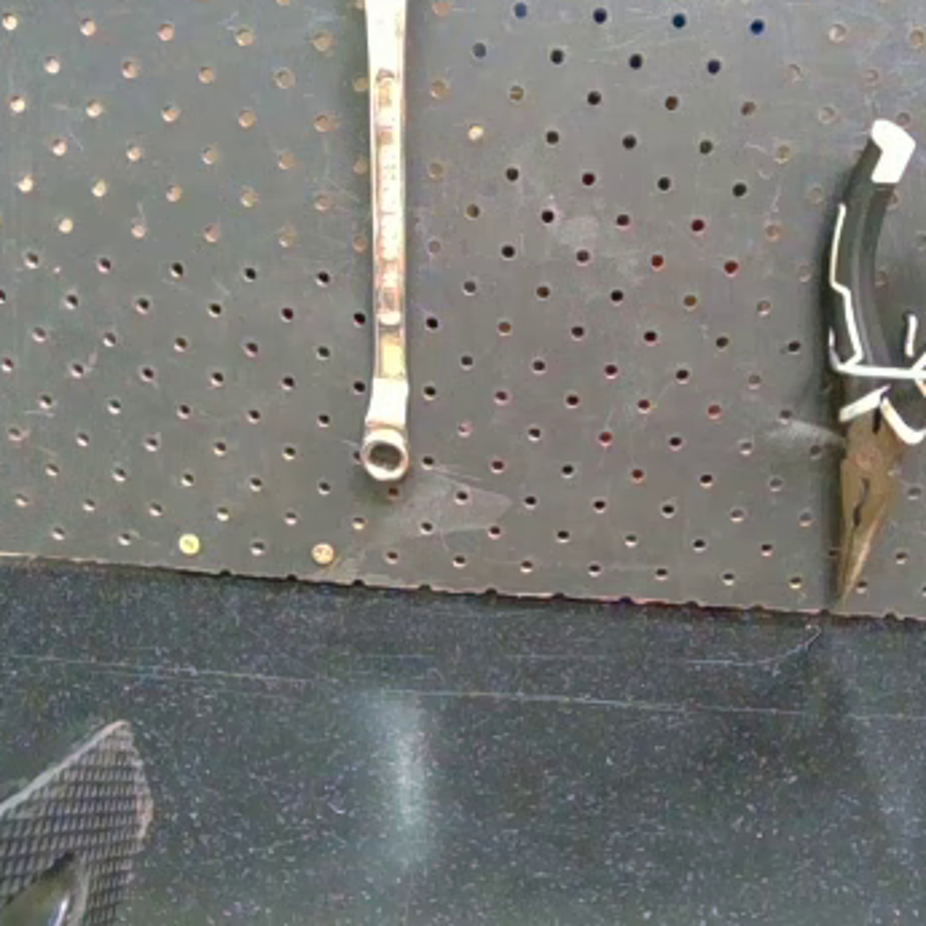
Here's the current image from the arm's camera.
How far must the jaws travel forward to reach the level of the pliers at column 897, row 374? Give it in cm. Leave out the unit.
19.3
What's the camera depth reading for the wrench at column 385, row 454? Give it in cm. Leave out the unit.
32.5
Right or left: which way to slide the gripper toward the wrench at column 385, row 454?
left
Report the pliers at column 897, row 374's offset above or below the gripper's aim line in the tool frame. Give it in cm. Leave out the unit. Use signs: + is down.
2.9
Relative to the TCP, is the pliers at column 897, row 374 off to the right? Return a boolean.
true
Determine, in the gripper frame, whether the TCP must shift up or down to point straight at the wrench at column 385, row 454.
down
